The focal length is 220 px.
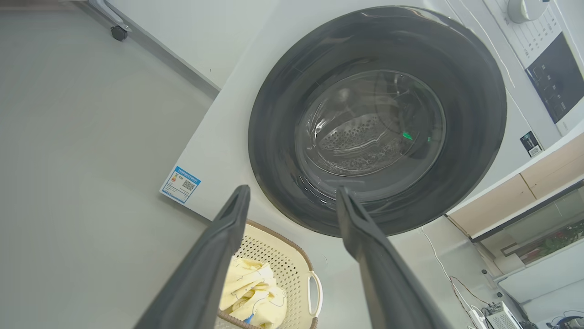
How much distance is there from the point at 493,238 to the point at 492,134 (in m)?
4.19

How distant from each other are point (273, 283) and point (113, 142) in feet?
1.91

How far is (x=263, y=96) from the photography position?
37.8 centimetres

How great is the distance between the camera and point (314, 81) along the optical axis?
38.9 cm

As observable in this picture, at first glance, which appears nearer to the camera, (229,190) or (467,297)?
(229,190)

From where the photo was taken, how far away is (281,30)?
1.149 feet

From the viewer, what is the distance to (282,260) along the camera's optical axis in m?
0.60

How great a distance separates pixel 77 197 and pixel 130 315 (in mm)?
280

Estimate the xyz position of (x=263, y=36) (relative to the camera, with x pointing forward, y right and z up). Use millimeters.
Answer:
(355, -42, 194)

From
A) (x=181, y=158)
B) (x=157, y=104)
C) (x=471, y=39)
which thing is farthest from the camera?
(x=157, y=104)

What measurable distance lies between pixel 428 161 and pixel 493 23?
0.869 ft

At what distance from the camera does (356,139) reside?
50.3 centimetres

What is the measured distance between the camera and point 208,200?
0.55 metres

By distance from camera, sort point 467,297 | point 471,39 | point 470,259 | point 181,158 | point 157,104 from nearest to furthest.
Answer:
point 471,39, point 181,158, point 157,104, point 467,297, point 470,259

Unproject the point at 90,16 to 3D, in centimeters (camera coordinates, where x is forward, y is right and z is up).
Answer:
(96.9, -91.3, 64.7)

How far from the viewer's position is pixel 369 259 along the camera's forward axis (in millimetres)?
72

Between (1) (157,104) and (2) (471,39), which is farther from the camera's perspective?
(1) (157,104)

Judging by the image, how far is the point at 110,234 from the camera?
1.557ft

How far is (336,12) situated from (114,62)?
95.8 centimetres

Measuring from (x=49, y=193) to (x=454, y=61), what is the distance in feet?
2.66

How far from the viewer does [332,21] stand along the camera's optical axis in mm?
330

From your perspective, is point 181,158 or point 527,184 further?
point 527,184

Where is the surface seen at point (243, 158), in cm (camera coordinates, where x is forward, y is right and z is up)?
(47.9, -9.9, -0.1)
